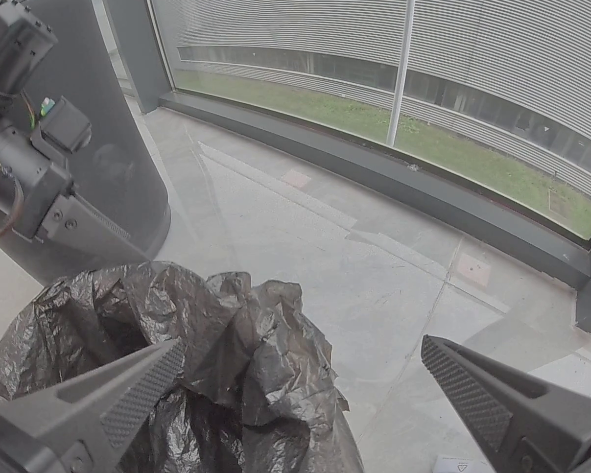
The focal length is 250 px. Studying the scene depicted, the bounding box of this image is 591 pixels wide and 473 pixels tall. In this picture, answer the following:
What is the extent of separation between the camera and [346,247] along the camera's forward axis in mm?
440

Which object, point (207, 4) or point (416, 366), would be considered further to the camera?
point (207, 4)

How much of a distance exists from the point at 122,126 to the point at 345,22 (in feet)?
1.476

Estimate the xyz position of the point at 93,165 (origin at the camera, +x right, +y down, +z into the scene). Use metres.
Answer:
(-0.266, -0.087, 0.270)

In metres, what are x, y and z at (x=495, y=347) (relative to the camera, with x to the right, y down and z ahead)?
(0.297, 0.173, 0.305)

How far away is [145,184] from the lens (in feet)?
1.230

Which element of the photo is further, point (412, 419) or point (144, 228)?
point (144, 228)

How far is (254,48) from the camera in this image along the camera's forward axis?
1.836ft

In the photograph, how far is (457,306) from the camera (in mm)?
355

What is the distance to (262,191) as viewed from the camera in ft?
1.771

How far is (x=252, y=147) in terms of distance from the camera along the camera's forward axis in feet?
2.145

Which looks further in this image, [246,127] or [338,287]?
[246,127]

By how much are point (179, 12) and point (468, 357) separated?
1.030 metres

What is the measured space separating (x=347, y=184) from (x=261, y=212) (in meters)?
0.198

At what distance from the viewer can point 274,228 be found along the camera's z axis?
470mm

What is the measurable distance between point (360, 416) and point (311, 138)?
0.555m

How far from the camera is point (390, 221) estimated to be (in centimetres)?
47.1

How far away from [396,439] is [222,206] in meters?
0.494

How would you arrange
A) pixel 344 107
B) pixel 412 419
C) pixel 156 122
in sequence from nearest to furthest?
pixel 412 419, pixel 344 107, pixel 156 122

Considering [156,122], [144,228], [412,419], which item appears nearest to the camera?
[412,419]

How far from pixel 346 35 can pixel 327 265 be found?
0.453m

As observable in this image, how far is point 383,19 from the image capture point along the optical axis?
0.351 meters

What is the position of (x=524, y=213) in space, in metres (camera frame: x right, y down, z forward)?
(0.453, -0.035, 0.394)
